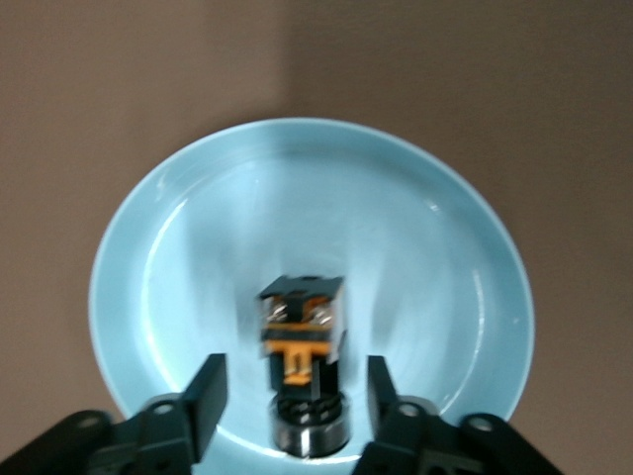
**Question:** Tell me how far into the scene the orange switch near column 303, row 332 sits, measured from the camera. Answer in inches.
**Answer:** 5.5

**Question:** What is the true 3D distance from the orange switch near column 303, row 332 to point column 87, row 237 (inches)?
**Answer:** 4.4

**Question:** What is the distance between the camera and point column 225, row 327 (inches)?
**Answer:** 6.9

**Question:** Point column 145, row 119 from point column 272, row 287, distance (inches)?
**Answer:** 3.4

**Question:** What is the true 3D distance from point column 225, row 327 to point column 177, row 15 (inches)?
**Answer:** 5.1

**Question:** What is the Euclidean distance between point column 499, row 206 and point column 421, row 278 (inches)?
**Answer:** 1.7

